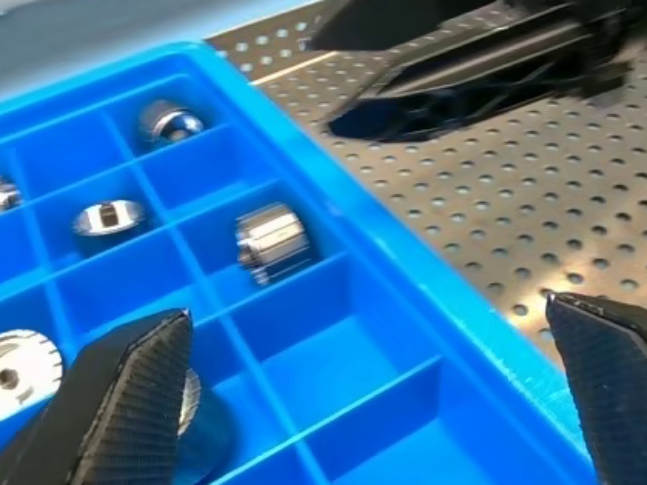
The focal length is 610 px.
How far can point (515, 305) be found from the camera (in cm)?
24.8

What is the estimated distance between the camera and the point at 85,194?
272 millimetres

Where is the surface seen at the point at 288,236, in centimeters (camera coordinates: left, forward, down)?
(1.4, 24.8, -0.2)

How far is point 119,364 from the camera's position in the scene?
0.078m

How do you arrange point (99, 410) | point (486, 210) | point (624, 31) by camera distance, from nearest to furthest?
point (99, 410) → point (624, 31) → point (486, 210)

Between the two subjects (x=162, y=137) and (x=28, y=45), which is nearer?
(x=162, y=137)

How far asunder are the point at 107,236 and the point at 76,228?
1.6 cm

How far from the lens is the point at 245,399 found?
0.227 meters

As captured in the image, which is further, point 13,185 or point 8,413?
point 13,185

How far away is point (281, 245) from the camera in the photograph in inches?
9.69

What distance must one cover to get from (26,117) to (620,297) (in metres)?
0.286

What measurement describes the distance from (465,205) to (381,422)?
0.136m

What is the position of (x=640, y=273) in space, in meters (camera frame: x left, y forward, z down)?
(-0.138, 0.266, 0.014)

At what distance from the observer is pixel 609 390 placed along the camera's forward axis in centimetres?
8.5

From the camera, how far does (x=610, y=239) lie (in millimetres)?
280

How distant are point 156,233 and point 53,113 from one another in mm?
105

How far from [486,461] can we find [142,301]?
0.496 ft

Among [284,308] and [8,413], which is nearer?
[8,413]

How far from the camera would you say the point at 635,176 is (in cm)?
31.2

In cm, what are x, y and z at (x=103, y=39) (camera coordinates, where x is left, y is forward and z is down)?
(17.7, 48.1, -16.4)

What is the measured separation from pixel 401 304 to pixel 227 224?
9.1 centimetres

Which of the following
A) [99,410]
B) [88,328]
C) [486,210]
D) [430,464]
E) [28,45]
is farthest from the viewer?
[28,45]

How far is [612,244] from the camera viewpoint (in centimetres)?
27.8
